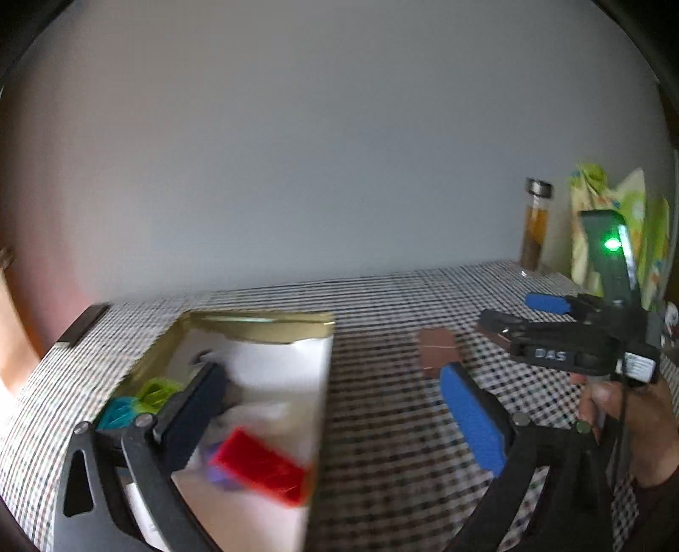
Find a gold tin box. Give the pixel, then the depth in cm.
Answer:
[263,325], 29.5 cm

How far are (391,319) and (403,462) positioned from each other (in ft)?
0.671

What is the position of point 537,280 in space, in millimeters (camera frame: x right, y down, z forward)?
(450, -23, 436)

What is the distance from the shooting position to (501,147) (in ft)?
1.371

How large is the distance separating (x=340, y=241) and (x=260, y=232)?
0.149 metres

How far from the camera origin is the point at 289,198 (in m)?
0.436

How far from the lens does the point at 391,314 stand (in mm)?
350

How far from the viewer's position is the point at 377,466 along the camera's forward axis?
0.523 feet

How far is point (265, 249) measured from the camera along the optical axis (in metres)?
0.472

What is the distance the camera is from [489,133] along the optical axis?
0.403 meters

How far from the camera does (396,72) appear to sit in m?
0.342

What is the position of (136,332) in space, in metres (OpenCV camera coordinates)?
(-0.300, 0.065, 0.316)

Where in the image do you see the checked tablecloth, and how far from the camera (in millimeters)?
(382, 425), 195 millimeters

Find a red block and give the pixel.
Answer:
(259, 467)

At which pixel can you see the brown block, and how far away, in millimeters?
(437, 353), 252 millimeters

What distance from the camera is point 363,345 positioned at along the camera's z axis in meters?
0.295

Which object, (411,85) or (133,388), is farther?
(411,85)

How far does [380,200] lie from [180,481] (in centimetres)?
49.3

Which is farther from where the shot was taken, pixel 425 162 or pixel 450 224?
pixel 450 224

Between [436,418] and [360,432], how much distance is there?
0.068 metres

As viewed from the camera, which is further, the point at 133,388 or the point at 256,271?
the point at 256,271
